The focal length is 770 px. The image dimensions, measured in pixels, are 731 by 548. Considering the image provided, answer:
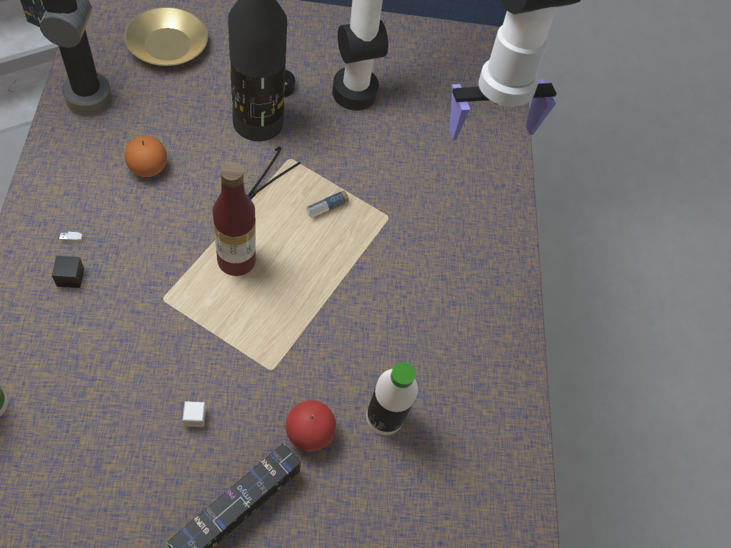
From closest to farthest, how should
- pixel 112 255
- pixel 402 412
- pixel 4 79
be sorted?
pixel 402 412
pixel 112 255
pixel 4 79

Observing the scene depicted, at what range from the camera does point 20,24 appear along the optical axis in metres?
2.093

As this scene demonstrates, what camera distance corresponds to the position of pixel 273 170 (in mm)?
1303

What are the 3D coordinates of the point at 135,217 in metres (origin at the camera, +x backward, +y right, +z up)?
(-1.226, -0.366, 0.091)

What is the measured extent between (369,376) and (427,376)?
89 mm

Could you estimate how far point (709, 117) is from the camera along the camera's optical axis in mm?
2613

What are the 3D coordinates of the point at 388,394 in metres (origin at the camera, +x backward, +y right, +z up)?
(-0.990, 0.030, -0.156)

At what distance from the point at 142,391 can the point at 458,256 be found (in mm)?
537

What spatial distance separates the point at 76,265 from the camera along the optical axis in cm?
113.5

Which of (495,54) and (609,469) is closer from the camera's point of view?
(495,54)

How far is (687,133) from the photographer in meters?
2.565

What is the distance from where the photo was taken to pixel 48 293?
114.5cm

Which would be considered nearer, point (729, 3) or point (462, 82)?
point (462, 82)

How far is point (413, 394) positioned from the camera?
999 mm

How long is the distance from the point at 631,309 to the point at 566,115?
71.5 cm

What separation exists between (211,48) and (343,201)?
1.366 ft

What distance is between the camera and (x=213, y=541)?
96.7 cm
